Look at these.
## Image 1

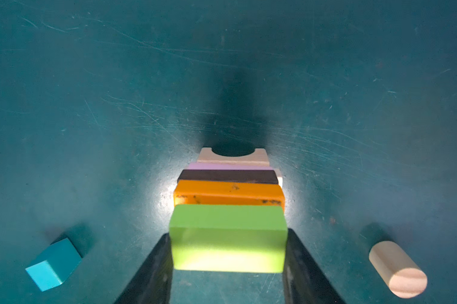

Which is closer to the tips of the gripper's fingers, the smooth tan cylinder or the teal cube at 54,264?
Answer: the smooth tan cylinder
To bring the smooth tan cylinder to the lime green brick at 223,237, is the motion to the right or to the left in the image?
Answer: left
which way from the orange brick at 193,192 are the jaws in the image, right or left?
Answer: right
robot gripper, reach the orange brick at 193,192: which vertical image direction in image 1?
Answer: up
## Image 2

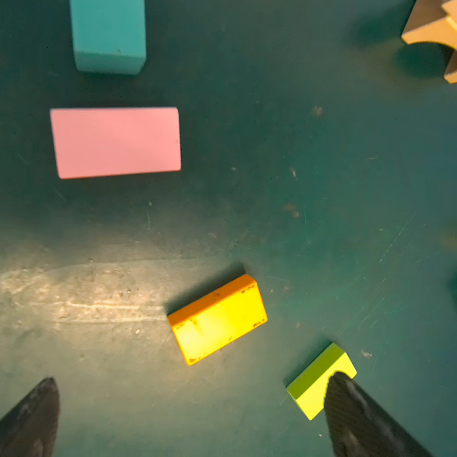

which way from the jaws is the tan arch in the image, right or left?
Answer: right
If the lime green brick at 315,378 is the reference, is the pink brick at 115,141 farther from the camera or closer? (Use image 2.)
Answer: closer
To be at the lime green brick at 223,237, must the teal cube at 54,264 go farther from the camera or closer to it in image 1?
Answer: closer
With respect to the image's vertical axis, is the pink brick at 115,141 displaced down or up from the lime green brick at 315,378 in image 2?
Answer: up
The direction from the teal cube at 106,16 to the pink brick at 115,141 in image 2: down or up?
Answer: down
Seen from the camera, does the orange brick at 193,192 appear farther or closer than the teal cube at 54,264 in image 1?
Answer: closer
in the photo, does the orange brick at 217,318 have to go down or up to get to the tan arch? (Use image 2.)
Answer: up
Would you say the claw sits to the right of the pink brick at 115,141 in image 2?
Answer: yes
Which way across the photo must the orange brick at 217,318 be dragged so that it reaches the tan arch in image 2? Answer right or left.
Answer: right
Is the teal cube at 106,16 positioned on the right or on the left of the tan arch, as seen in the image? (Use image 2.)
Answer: left
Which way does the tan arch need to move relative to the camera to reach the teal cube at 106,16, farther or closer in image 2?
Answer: closer
